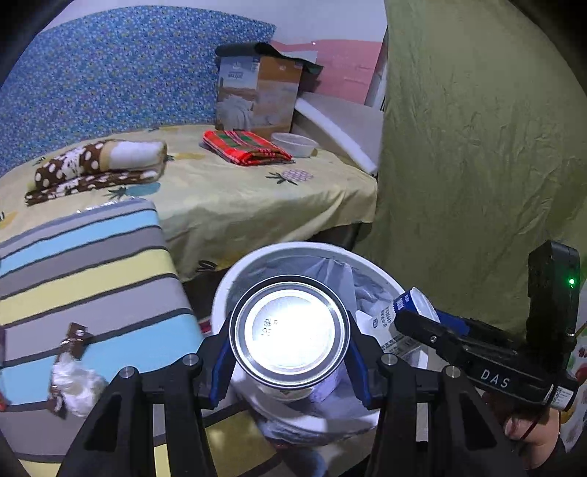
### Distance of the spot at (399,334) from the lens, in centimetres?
~16.0 cm

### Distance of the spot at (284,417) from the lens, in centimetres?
~13.6 cm

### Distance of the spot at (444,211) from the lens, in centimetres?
~76.1 cm

